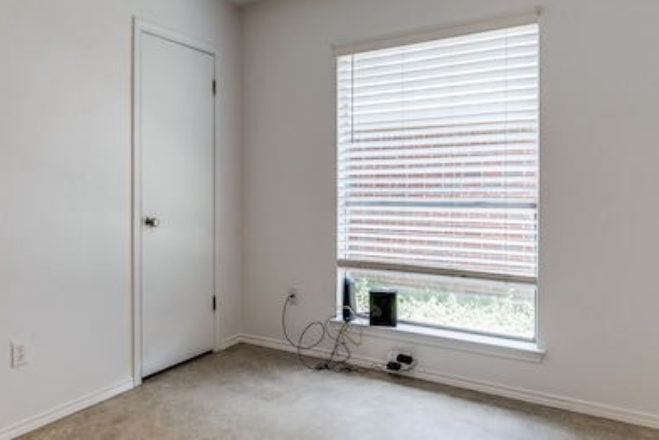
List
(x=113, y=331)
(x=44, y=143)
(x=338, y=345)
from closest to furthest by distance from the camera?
(x=44, y=143) < (x=113, y=331) < (x=338, y=345)

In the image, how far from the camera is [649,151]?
252cm

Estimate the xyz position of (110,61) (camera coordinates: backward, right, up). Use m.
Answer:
(-2.75, -1.25, 0.90)

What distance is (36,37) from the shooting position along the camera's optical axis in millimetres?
2371

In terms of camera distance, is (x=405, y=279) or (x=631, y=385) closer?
(x=631, y=385)

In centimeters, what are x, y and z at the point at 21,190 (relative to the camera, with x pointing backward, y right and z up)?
(-237, -148, 14)

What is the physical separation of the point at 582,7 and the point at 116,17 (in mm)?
2544

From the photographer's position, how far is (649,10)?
8.06 ft

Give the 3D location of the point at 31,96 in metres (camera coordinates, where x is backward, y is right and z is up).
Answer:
(-2.38, -1.46, 0.61)

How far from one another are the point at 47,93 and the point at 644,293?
3.12 meters

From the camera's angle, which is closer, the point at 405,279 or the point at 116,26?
the point at 116,26

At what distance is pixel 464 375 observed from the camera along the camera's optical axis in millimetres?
3087

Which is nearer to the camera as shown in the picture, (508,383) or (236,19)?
(508,383)

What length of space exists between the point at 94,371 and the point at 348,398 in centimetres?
139

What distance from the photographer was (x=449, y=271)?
3105 millimetres

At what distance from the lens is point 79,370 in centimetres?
272

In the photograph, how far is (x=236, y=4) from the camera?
12.0ft

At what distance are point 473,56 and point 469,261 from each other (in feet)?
3.92

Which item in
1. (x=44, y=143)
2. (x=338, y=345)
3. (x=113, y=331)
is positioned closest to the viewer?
(x=44, y=143)

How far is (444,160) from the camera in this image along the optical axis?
3.07 meters

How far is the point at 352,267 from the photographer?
3464 millimetres

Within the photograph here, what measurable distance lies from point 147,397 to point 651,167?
2873 mm

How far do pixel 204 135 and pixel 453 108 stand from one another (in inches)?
66.2
